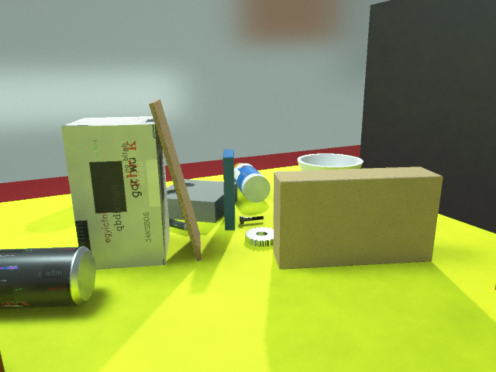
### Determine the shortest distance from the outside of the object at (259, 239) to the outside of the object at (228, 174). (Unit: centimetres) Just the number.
3

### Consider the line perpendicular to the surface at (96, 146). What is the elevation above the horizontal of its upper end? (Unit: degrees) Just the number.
0

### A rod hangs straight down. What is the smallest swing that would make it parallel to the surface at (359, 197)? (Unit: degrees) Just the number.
0

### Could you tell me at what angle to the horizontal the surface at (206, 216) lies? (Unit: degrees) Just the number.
90

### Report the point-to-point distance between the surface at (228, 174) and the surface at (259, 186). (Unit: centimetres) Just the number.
14

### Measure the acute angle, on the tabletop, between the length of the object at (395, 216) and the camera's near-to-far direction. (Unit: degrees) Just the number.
85

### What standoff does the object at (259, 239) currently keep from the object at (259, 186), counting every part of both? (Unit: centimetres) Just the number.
13

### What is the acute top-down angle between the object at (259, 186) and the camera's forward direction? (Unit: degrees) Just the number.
13

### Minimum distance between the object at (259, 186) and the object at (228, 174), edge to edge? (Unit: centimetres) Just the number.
6

